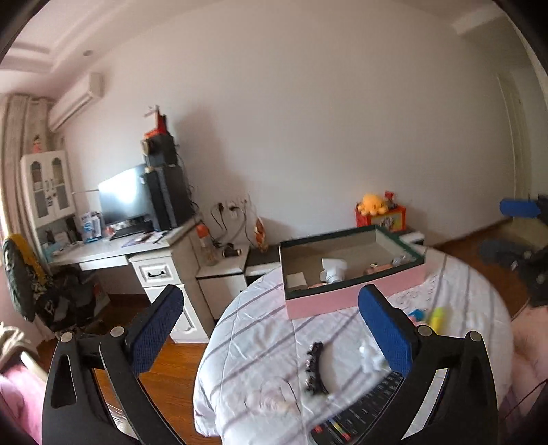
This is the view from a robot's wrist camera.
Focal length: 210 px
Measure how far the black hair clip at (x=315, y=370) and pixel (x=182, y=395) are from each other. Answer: approx 1.030 meters
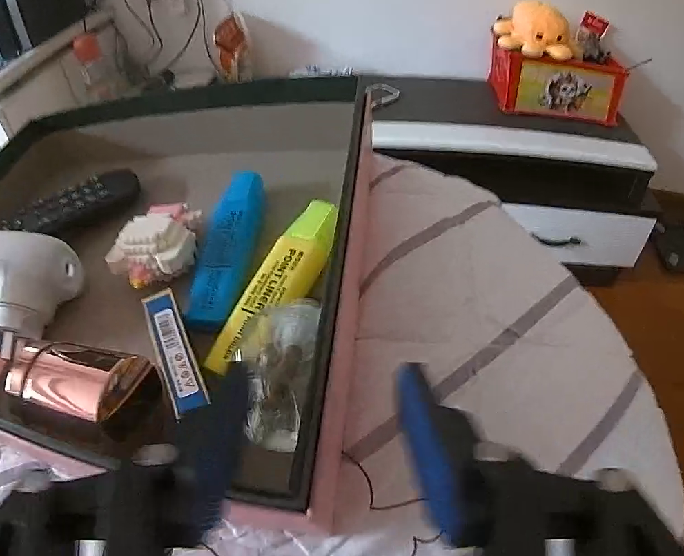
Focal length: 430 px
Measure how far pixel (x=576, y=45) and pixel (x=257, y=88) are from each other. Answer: approx 0.932 meters
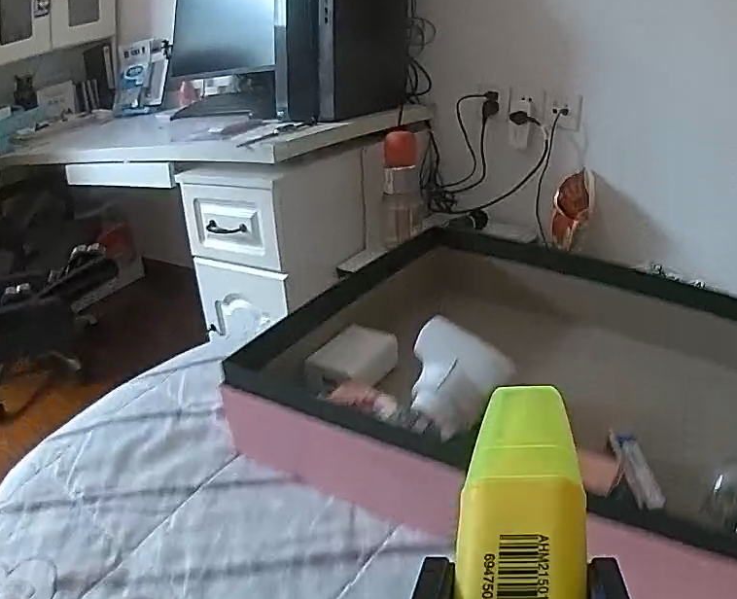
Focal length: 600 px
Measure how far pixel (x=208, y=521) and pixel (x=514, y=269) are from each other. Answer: approx 0.283 meters
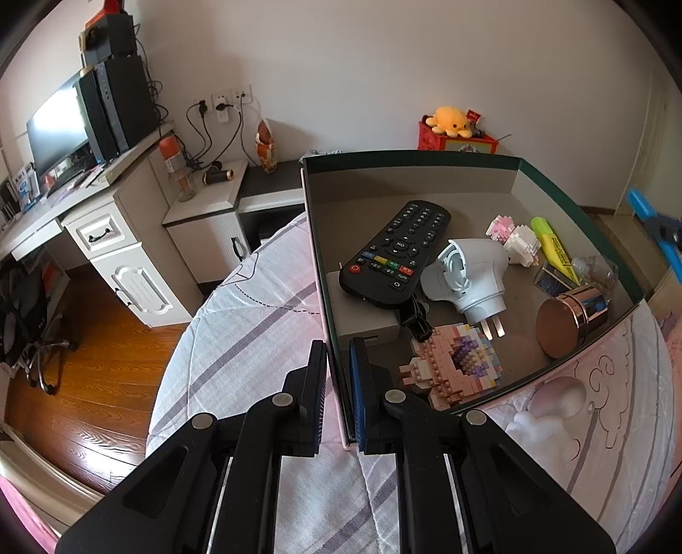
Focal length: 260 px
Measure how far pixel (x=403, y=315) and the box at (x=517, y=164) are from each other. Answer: approx 0.278 meters
